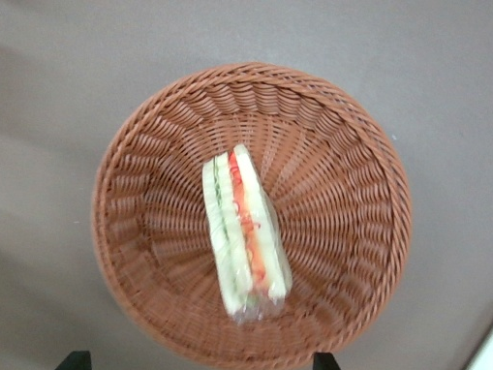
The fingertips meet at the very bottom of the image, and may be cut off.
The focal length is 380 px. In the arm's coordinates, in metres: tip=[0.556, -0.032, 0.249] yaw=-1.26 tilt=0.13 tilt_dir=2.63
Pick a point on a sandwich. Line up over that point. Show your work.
Sandwich: pixel (244, 233)
Going straight down, the gripper lands at: (232, 263)
Gap right in the picture ≈ 0.007 m
Gap up in the picture ≈ 0.020 m
Picture right, in the arm's axes = (cos(yaw), sin(yaw)) = (cos(-1.26), sin(-1.26)) = (0.306, -0.952)
Picture up, in the arm's axes = (-sin(yaw), cos(yaw)) = (0.952, 0.306)
Move = gap right × picture right + gap up × picture up = 0.007 × (0.306, -0.952) + 0.020 × (0.952, 0.306) = (0.021, -0.001) m
Goal = tip + move = (0.556, -0.032) + (0.021, -0.001) = (0.577, -0.033) m
Distance to move = √(0.021² + (-0.001)²) = 0.021 m
Lined up before the move (within 0.02 m)? 0.021 ≥ 0.02, so no
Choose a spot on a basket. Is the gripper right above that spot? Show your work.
Basket: pixel (347, 292)
Going straight down, the gripper lands at: (232, 263)
Gap right in the picture ≈ 0.108 m
Gap up in the picture ≈ -0.058 m
Picture right, in the arm's axes = (cos(yaw), sin(yaw)) = (cos(-1.26), sin(-1.26)) = (0.306, -0.952)
Picture up, in the arm's axes = (-sin(yaw), cos(yaw)) = (0.952, 0.306)
Move = gap right × picture right + gap up × picture up = 0.108 × (0.306, -0.952) + (-0.058) × (0.952, 0.306) = (-0.022, -0.121) m
Goal = tip + move = (0.556, -0.032) + (-0.022, -0.121) = (0.534, -0.153) m
Distance to move = √((-0.022)² + (-0.121)²) = 0.123 m
Lined up (within 0.02 m)? 0.123 ≥ 0.02, so no
